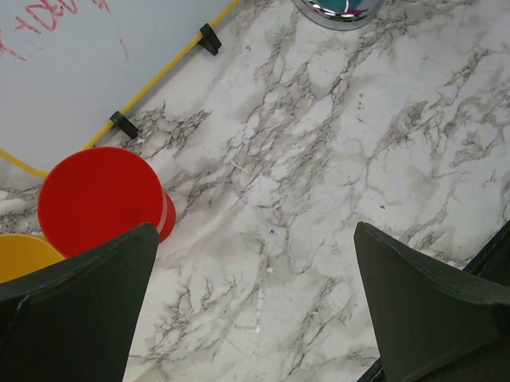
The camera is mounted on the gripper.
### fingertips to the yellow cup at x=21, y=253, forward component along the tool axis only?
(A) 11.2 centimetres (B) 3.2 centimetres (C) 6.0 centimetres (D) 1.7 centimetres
(B) 3.2 centimetres

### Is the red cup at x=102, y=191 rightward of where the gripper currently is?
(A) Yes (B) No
(B) No

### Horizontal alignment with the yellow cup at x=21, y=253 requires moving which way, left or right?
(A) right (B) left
(B) left

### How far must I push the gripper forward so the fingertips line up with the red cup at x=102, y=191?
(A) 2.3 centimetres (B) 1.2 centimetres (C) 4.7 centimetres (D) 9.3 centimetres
(D) 9.3 centimetres

